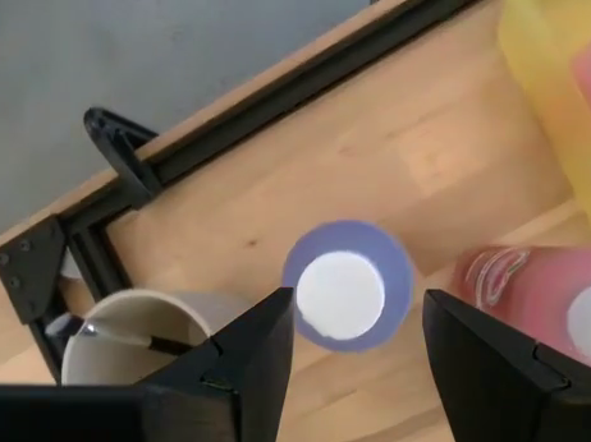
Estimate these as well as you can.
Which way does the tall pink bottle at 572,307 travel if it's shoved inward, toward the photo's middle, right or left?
Left.
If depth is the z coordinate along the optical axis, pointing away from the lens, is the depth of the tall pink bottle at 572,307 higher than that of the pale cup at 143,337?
No.
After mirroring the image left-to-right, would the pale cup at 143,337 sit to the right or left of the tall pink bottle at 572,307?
Right.
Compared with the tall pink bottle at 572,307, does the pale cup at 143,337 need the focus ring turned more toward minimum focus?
No.
